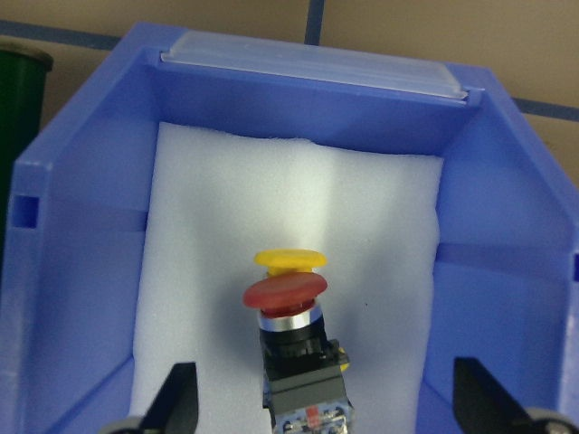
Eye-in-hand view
the red button at pixel (286,294) relative to the jaws, all three axes please Left by 14 millimeters / up by 19 millimeters / forward by 32 millimeters.
How far should the end effector advance along its axis to be level with the foam at pixel (232,196)? 93 millimeters.
how about the foam at pixel (232,196), up or down from the gripper's centerline in the gripper cam? Up.
Left or right: which way must the jaws travel to line up with the foam at pixel (232,196)? Left.
